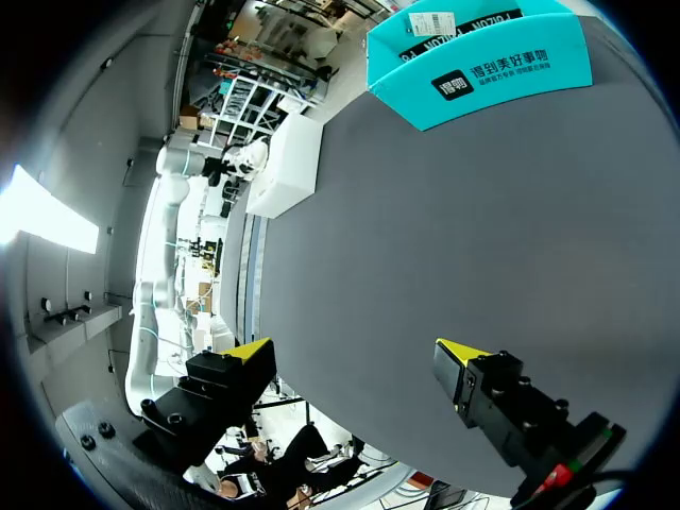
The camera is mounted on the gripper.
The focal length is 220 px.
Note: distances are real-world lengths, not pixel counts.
Find the distance between pixel 231,247 and pixel 431,334.
=> 2.117m
Okay, pixel 231,247 versus pixel 458,239: which one's closer to the camera?
=> pixel 458,239
Guess how far pixel 304,261 is from the lens.
=> 0.697m
Between pixel 523,337 and pixel 349,156, which is further from where the shot was taken?
=> pixel 349,156
What's the camera's distance to pixel 320,313?
=> 0.594m
